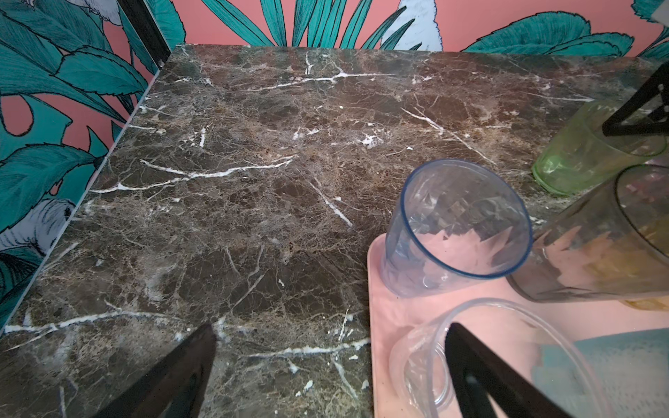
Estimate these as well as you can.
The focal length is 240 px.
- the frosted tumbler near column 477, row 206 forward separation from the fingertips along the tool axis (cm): 9.7
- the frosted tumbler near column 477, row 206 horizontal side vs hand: right
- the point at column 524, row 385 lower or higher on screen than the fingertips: lower
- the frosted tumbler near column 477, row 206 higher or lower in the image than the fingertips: higher
